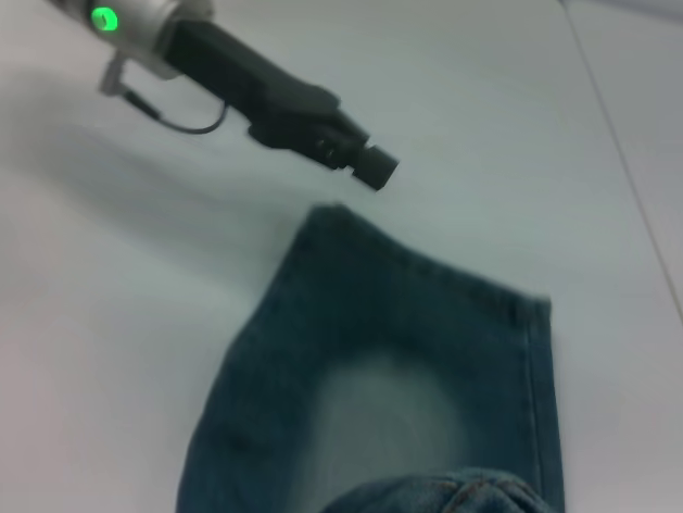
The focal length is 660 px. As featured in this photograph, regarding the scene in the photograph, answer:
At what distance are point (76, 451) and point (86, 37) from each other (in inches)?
13.98

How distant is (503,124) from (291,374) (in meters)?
0.34

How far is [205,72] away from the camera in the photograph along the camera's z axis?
0.37 metres

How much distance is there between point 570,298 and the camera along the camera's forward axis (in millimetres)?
504

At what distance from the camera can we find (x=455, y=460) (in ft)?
1.30

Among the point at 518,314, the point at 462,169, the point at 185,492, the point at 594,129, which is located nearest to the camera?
the point at 185,492

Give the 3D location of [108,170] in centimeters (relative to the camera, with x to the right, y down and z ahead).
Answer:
(-16.6, -6.1, 47.3)

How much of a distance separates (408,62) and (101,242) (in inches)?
13.97

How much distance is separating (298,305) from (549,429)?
18.1 cm

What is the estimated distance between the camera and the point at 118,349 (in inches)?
15.48

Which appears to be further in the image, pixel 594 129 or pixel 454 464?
pixel 594 129

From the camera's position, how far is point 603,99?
2.254ft

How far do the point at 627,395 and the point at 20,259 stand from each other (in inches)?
16.22

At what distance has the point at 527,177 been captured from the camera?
0.58m

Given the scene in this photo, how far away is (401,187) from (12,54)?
321 mm

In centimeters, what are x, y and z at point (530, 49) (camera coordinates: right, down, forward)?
(20.4, -22.3, 71.4)

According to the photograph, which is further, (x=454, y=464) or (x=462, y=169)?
(x=462, y=169)

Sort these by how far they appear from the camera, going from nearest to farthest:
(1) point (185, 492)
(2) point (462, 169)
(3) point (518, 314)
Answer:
(1) point (185, 492)
(3) point (518, 314)
(2) point (462, 169)

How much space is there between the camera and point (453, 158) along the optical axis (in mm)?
573

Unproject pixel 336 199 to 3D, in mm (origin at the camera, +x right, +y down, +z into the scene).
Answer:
(-4, -44, 507)

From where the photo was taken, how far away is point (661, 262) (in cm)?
55.4

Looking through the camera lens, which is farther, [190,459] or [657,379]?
[657,379]

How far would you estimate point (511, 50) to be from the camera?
2.307 feet
